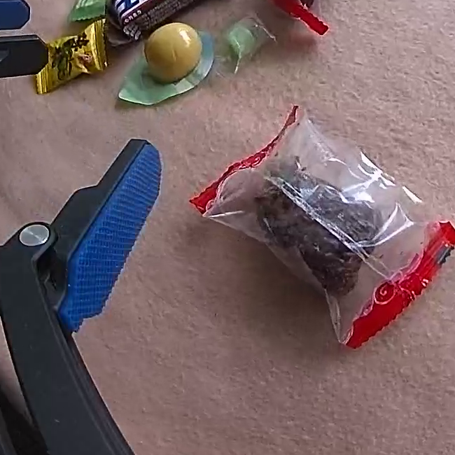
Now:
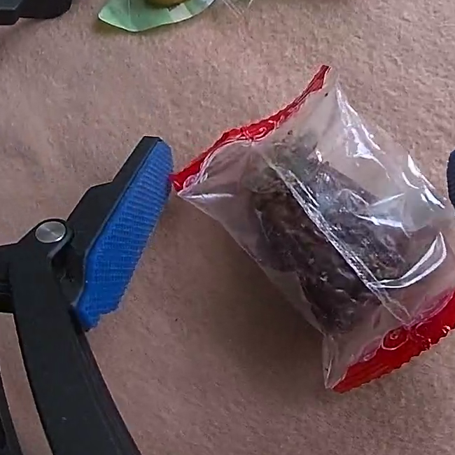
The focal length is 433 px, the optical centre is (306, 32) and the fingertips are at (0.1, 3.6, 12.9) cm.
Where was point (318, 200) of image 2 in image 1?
[302, 193]
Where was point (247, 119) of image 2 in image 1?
[246, 155]
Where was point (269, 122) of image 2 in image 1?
[261, 153]
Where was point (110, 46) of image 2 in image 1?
[132, 118]
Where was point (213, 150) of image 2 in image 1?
[223, 179]
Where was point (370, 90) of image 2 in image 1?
[338, 121]
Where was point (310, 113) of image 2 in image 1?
[289, 140]
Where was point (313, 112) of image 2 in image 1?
[291, 139]
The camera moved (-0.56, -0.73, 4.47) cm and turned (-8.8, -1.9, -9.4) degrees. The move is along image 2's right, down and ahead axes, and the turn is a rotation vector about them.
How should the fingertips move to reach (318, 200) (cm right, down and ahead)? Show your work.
Same point in image 1: (302, 193)
Lens distortion: small
Corrected for the turn = (302, 193) rotated by (8.8, 1.9, 9.4) degrees = (296, 120)
Shift in y = 120 − 200 = -80 px
Pixels from centre = 120 − 32 = 88 px
Depth = (focal length × move down − pixels from centre × move ahead) ÷ shift = (433 × (-0.73) − 88 × 4.47) ÷ (-80) = (-316.09 − 393.36) ÷ (-80) = -709.45 ÷ (-80) = 8.9 cm
Right of the camera ≈ 0.3 cm
Down from the camera ≈ 3.6 cm
From the fingertips = (right, down, depth) − fingertips = (0.3, 3.6, 8.9) − (0.1, 3.6, 12.9) = (0.2, 0.0, -4.0) cm
Between the fingers? maybe
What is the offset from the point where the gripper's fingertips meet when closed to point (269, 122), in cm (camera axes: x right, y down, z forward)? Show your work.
Same point in image 1: (261, 153)
Lens distortion: small
Corrected for the turn = (261, 153) rotated by (8.8, 1.9, 9.4) degrees = (263, 76)
Shift in y = 76 − 122 = -46 px
Pixels from centre = 76 − 32 = 44 px
Depth = (focal length × move down − pixels from centre × move ahead) ÷ shift = (433 × (-0.73) − 44 × 4.47) ÷ (-46) = (-316.09 − 196.68) ÷ (-46) = -512.77 ÷ (-46) = 11.1 cm
Right of the camera = (x − centre x) × depth ÷ focal length = (269 − 306) × 11.1 ÷ 433 = -0.9 cm
Down from the camera = (y − centre y) × depth ÷ focal length = (122 − 32) × 11.1 ÷ 433 = 2.3 cm
From the fingertips = (right, down, depth) − fingertips = (-0.9, 2.3, 11.1) − (0.1, 3.6, 12.9) = (-1.0, -1.3, -1.8) cm
Between the fingers? maybe
